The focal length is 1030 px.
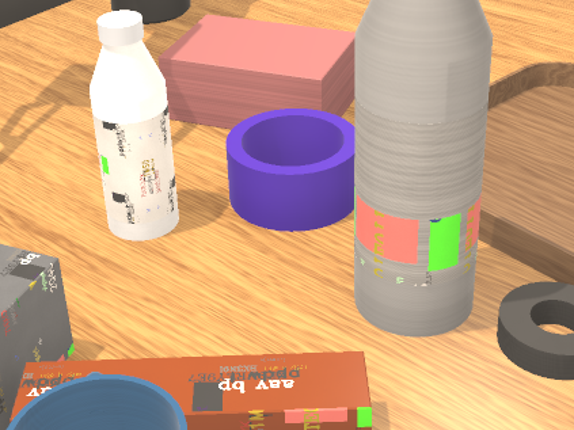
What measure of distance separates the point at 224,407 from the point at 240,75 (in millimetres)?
365

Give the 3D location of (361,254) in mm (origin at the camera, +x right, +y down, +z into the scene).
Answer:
(46, 24, 636)

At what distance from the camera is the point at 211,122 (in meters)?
0.874

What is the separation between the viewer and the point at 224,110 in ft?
2.827

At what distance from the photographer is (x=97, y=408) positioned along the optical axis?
0.465 m

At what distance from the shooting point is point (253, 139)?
78.2 centimetres

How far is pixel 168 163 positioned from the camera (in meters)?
0.721

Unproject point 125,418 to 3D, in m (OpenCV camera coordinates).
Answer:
(-0.073, 0.092, 0.468)

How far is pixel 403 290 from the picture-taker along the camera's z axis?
2.053ft

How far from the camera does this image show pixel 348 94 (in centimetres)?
88.8

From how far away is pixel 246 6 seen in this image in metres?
1.100
